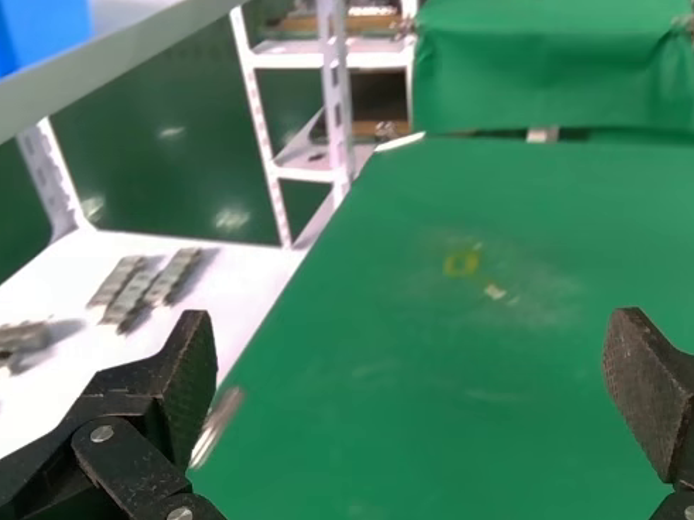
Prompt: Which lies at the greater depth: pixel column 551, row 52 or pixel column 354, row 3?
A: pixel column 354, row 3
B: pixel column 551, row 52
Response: A

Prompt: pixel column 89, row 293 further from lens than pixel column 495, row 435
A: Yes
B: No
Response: A

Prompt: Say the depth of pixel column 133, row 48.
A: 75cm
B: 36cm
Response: B

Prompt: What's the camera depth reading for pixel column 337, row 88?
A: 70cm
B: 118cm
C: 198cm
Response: A

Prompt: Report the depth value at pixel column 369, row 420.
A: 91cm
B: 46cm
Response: B

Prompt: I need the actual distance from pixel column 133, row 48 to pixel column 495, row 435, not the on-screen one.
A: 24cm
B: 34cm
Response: B

